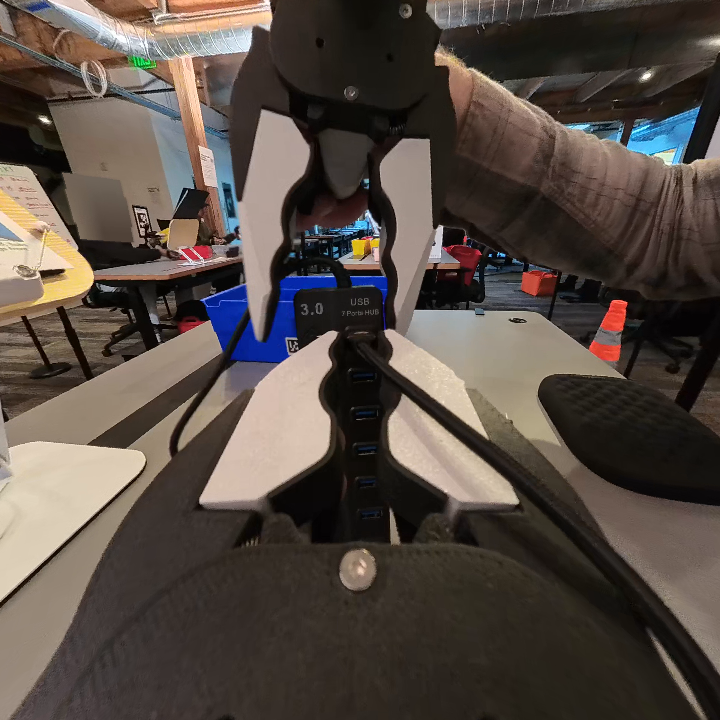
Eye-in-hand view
Q1. Report the point-to-point distance between the blue bin at pixel (269,350) and the grey table at pixel (487,350). Tell me briefly.
A1. My estimate is 0.358 m.

Q2. Determine whether the blue bin at pixel (269,350) is positioned farther from the camera than the point at (284,399).
A2. Yes

Q3. From the camera's point of view, which is nearer: the black USB hub at pixel (338,308) or the grey table at pixel (487,350)? Tell me briefly.
A3. The black USB hub is closer to the camera.

